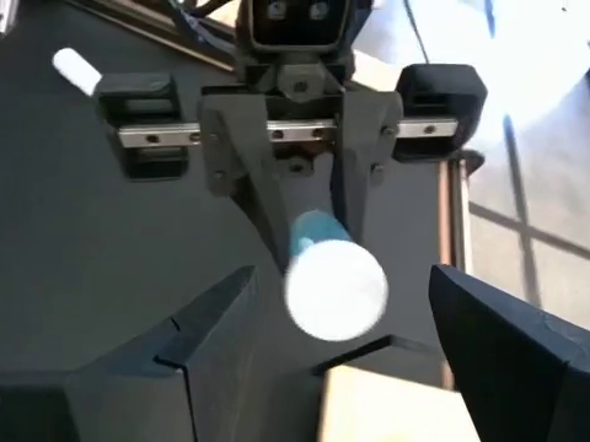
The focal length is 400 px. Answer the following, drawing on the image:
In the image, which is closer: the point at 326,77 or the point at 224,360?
the point at 224,360

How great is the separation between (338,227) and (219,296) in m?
0.07

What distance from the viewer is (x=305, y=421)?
0.46 m

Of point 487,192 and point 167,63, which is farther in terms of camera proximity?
point 487,192

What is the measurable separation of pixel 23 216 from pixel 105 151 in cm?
12.5

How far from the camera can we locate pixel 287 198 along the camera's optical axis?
1.959 feet

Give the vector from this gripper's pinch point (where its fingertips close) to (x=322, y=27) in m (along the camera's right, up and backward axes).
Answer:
(-0.004, 0.109, -0.077)

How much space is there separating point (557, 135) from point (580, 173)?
1.038 ft

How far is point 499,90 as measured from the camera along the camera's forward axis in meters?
2.70

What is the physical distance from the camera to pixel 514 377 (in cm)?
6.8

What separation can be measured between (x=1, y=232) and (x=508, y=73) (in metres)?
3.25

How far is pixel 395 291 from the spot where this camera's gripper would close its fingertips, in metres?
0.50

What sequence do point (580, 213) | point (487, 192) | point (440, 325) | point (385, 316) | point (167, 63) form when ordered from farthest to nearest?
point (580, 213), point (487, 192), point (167, 63), point (385, 316), point (440, 325)

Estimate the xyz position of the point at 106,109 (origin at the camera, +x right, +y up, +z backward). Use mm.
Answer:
(-84, 50, -183)

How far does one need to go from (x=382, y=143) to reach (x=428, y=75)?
0.127 ft

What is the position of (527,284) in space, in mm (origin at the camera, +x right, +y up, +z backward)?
(1152, -313, -1899)

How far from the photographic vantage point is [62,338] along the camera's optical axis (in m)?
0.42

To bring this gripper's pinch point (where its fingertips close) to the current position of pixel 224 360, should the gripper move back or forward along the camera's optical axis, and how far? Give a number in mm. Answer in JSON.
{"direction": "back", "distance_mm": 32}

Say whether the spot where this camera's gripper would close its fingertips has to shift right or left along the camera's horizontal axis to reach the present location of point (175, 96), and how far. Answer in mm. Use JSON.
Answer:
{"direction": "left", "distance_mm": 72}

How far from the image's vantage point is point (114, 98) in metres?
0.18

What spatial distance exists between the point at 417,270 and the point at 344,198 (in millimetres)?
487

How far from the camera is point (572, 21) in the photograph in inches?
149.63

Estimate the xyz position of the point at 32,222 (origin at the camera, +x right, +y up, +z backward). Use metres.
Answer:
(-0.296, -0.002, -0.466)

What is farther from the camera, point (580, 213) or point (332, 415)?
point (580, 213)

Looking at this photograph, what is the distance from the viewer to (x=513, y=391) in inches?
2.70

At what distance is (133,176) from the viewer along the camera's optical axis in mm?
215

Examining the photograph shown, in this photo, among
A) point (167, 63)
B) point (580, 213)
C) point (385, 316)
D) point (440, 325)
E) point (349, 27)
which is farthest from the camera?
point (580, 213)
